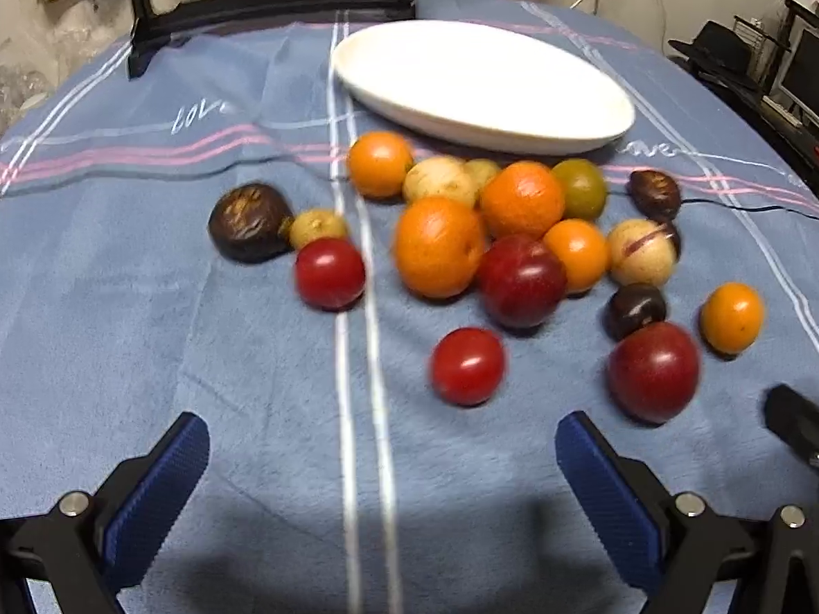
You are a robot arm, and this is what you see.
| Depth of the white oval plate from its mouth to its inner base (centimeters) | 3 cm |
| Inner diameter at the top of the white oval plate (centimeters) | 24 cm |
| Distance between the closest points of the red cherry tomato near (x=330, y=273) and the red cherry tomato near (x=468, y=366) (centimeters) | 4 cm |
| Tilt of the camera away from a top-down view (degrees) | 37 deg |
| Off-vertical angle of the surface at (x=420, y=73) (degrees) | 85 deg |
